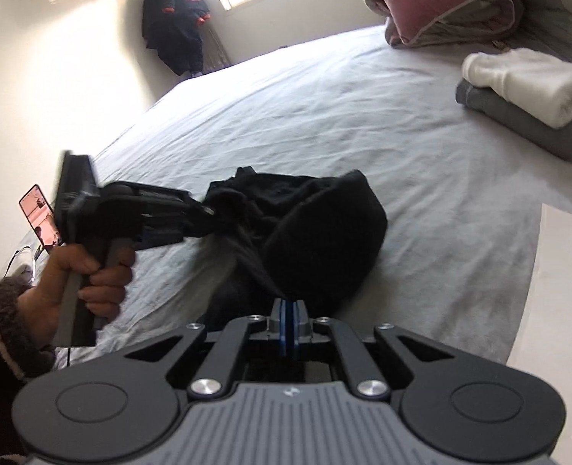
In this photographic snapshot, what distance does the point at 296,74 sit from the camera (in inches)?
31.03

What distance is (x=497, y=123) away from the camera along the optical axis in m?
0.285

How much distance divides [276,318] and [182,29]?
2772 mm

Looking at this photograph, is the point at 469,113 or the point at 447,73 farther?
the point at 447,73

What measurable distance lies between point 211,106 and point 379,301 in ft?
2.914

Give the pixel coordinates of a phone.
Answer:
(39, 216)

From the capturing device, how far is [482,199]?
0.732 feet

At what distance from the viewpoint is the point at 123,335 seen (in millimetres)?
276

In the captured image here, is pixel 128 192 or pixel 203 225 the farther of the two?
pixel 203 225

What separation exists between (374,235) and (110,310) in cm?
23.2

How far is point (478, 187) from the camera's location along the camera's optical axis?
23.5cm

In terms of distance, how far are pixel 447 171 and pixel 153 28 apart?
2.809m

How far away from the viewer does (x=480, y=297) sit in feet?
0.539

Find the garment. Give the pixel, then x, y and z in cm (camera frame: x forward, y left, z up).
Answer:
[325,228], at (20.9, -3.0, 0.3)

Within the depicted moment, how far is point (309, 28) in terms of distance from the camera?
6.677 ft

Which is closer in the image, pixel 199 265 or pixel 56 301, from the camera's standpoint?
pixel 56 301

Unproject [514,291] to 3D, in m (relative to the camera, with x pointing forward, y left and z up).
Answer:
(0.152, -0.165, -0.042)

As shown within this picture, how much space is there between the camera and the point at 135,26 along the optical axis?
74.97 inches

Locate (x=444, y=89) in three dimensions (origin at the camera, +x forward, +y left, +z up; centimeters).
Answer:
(39.3, -27.6, 25.1)
